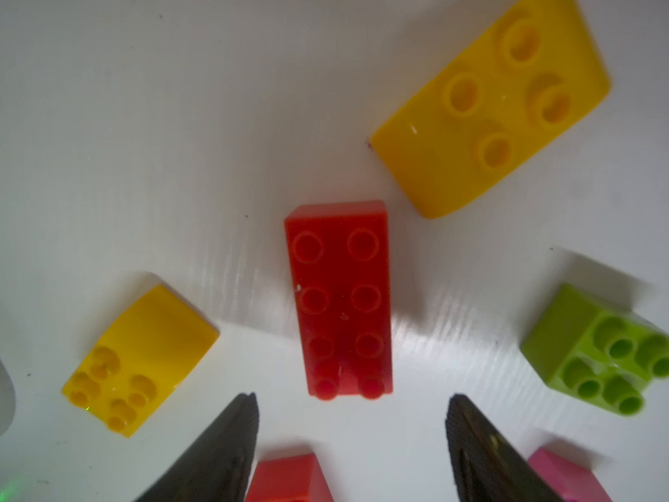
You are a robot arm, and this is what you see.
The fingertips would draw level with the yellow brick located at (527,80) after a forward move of 0.02 m.
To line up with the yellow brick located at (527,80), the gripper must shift right.
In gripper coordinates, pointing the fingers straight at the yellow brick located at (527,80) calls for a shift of 0.04 m right and 0.09 m up.
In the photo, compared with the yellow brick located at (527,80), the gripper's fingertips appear lower.
